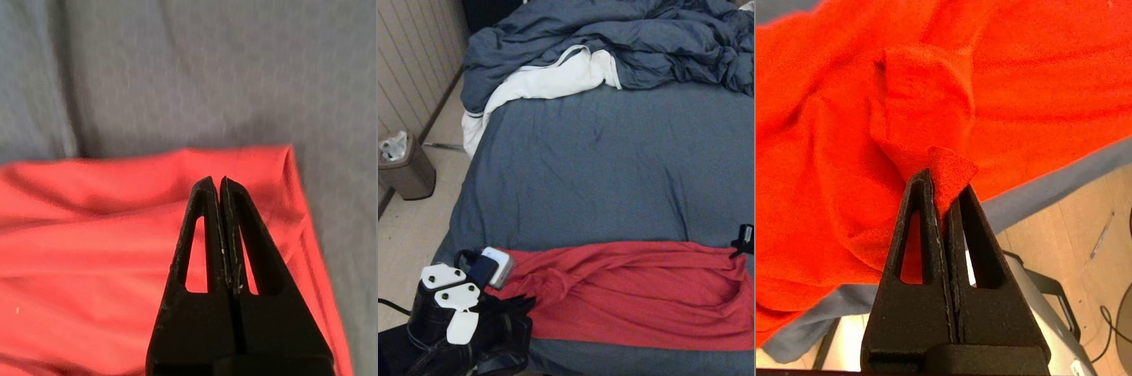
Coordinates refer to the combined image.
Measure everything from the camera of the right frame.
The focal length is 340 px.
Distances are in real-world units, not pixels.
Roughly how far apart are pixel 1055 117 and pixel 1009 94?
47mm

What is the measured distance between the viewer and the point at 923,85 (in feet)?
0.679

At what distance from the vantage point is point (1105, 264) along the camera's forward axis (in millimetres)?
1182

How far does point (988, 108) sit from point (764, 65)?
0.159 meters

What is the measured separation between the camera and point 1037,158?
11.35 inches

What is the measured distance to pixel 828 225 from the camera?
0.671 feet

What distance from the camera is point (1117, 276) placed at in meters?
1.194

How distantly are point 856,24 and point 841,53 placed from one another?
0.068 feet

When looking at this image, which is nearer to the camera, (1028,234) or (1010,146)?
(1010,146)

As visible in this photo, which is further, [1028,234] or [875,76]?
[1028,234]

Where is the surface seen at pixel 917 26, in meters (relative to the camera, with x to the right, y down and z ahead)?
(-0.019, -0.110, 0.233)

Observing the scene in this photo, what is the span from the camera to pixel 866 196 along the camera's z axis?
20.8cm

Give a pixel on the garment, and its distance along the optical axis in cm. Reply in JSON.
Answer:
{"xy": [782, 156], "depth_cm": 19.8}

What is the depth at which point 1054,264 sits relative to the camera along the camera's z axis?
3.643 ft

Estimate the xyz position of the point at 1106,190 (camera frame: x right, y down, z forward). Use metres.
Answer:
(0.540, 0.008, 1.206)

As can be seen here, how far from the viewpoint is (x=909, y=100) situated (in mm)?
209

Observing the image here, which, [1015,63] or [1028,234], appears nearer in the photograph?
[1015,63]

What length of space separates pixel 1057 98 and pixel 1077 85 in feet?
0.076
